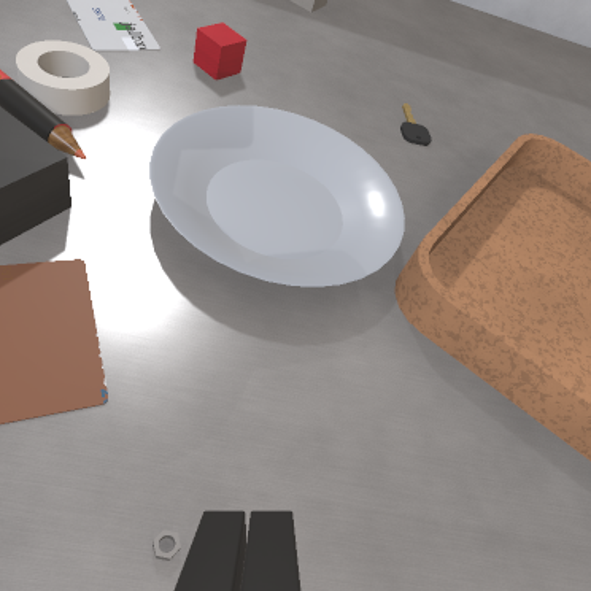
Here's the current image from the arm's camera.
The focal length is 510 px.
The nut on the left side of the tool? Yes
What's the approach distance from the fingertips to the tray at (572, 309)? 24.4 cm
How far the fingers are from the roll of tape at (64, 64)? 35.7 cm
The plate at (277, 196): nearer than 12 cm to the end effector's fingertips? No
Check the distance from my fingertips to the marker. 31.3 cm
